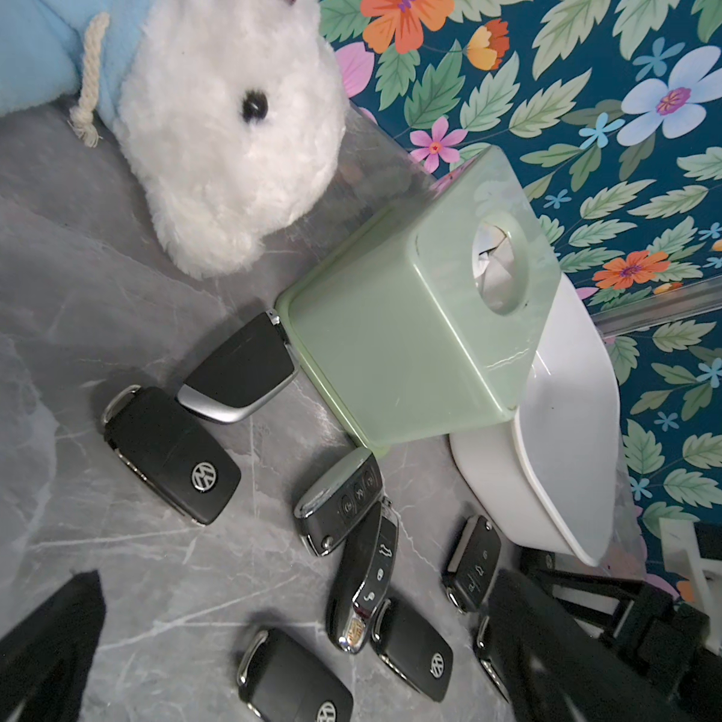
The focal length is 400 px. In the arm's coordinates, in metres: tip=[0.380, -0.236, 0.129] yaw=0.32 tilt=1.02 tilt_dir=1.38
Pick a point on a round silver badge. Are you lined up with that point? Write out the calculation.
Round silver badge: pixel (205, 472)
Where the gripper would land if lowered vertically: (146, 564)
Error right in the picture ≈ 0.016 m
Error up in the picture ≈ 0.036 m
Picture right, in the arm's axes = (cos(yaw), sin(yaw)) = (cos(0.32), sin(0.32)) = (0.949, 0.315)
Picture up, in the arm's axes = (-sin(yaw), cos(yaw)) = (-0.315, 0.949)
Move = error right × picture right + error up × picture up = 0.016 × (0.949, 0.315) + 0.036 × (-0.315, 0.949) = (0.004, 0.039) m
Goal = tip + move = (0.380, -0.236) + (0.004, 0.039) = (0.384, -0.197) m
Distance to move = √(0.004² + 0.039²) = 0.039 m
Lined up (within 0.02 m)? 0.039 ≥ 0.02, so no
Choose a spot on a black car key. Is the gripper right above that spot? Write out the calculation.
Black car key: pixel (157, 437)
Where the gripper would land if lowered vertically: (146, 564)
Error right in the picture ≈ -0.007 m (measured parallel to the ground, though from here the point appears right of the landing spot)
Error up in the picture ≈ 0.049 m
Picture right, in the arm's axes = (cos(yaw), sin(yaw)) = (cos(0.32), sin(0.32)) = (0.949, 0.315)
Picture up, in the arm's axes = (-sin(yaw), cos(yaw)) = (-0.315, 0.949)
Move = error right × picture right + error up × picture up = -0.007 × (0.949, 0.315) + 0.049 × (-0.315, 0.949) = (-0.022, 0.044) m
Goal = tip + move = (0.380, -0.236) + (-0.022, 0.044) = (0.358, -0.192) m
Distance to move = √((-0.022)² + 0.044²) = 0.049 m
Lined up (within 0.02 m)? 0.049 ≥ 0.02, so no
